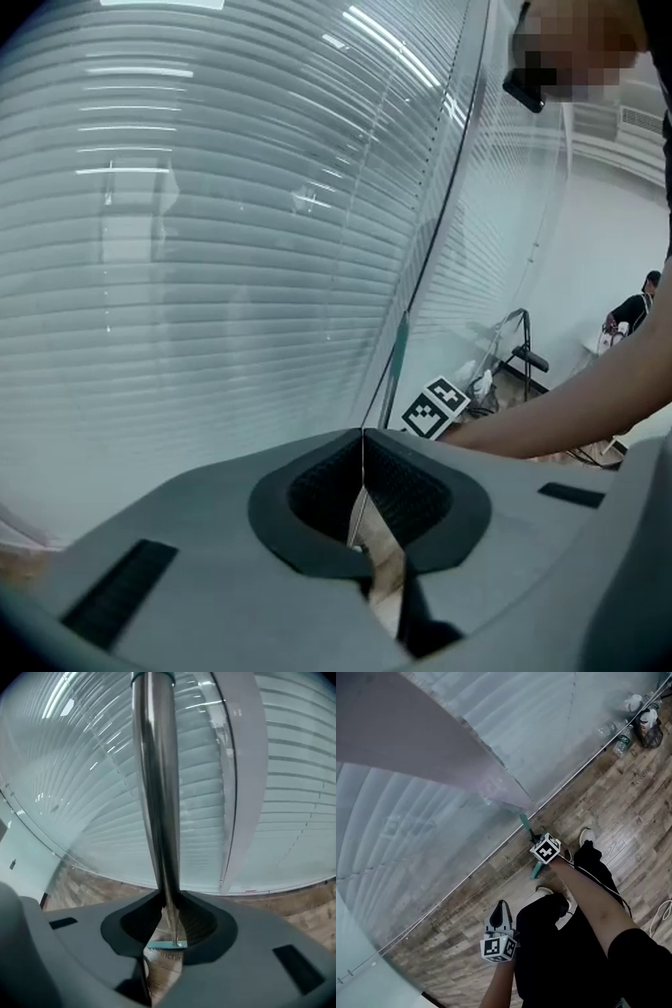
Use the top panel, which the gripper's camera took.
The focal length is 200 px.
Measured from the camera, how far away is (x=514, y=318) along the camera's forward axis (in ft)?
4.13

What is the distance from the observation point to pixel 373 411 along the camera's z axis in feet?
1.85

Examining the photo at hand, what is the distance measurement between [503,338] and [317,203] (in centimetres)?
172.1

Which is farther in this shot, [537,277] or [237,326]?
[537,277]

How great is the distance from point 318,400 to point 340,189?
39.2 cm

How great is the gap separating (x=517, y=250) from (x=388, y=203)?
831mm

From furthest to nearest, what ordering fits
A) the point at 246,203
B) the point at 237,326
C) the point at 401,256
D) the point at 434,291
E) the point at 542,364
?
the point at 542,364
the point at 434,291
the point at 401,256
the point at 237,326
the point at 246,203

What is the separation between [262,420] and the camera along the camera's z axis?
367 millimetres

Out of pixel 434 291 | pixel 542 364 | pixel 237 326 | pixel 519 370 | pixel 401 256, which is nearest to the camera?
pixel 237 326

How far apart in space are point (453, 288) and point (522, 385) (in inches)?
82.47

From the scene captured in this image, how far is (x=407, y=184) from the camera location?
0.861 ft

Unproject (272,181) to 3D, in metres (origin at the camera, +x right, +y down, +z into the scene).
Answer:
(-0.074, -0.168, 0.184)

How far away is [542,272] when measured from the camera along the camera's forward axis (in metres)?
1.30

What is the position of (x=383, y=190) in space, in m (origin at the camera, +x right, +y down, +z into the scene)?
(0.064, -0.218, 0.251)

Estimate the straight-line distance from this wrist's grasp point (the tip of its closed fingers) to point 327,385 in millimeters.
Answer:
315

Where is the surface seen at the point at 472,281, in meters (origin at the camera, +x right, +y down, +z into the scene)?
(0.426, -0.174, 0.520)

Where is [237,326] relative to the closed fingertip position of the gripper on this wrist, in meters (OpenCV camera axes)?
(-0.152, -0.066, 0.145)

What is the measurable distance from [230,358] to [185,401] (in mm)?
102

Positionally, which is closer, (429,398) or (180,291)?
(180,291)

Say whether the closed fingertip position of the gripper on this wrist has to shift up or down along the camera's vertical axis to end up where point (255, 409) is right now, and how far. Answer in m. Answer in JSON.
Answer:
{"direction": "down", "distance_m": 0.077}

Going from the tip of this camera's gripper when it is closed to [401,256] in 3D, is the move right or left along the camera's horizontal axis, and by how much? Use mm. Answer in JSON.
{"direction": "right", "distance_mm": 98}

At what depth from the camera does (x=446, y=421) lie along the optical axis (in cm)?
23.4

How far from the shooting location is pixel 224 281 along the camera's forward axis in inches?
8.49

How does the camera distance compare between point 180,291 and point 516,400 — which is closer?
point 180,291

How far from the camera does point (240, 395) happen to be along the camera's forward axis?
0.31 meters

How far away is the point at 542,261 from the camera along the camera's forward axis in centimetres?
115.8

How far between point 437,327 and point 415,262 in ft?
0.83
